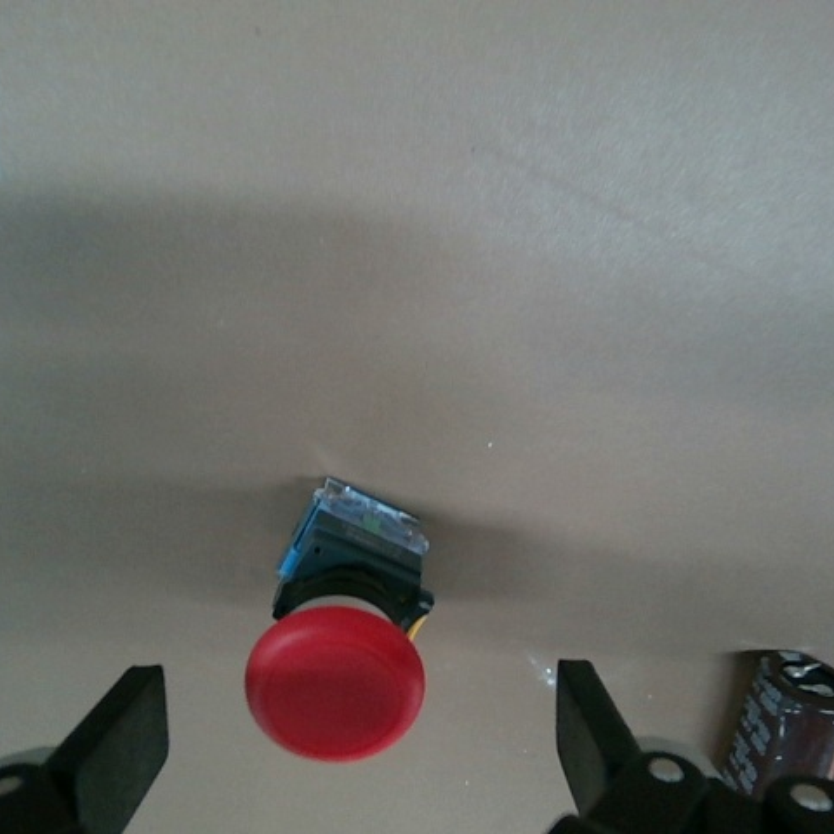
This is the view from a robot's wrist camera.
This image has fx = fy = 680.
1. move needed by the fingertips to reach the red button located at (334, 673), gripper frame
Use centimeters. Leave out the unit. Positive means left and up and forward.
(+0.5, +1.3, -2.4)
